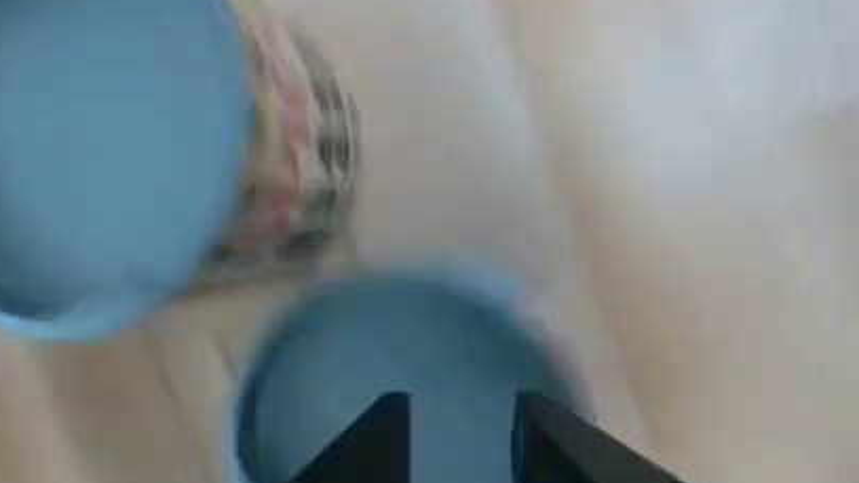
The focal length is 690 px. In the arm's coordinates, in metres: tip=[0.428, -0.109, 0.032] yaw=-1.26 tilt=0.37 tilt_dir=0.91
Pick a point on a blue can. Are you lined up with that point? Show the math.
Blue can: at (461, 414)
Going straight down, the gripper lands at: (487, 386)
Gap right in the picture: about -0.005 m
Gap up in the picture: about -0.007 m
Picture right, in the arm's axes = (cos(yaw), sin(yaw)) = (cos(-1.26), sin(-1.26)) = (0.306, -0.952)
Picture up, in the arm's axes = (-sin(yaw), cos(yaw)) = (0.952, 0.306)
Move = gap right * picture right + gap up * picture up = -0.005 * (0.306, -0.952) + (-0.007) * (0.952, 0.306) = (-0.008, 0.003) m
Goal = tip + move = (0.428, -0.109) + (-0.008, 0.003) = (0.420, -0.106) m
Length of the move = sqrt((-0.008)^2 + 0.003^2) = 0.009 m
Lined up (within 0.02 m)? 0.009 < 0.02, so yes
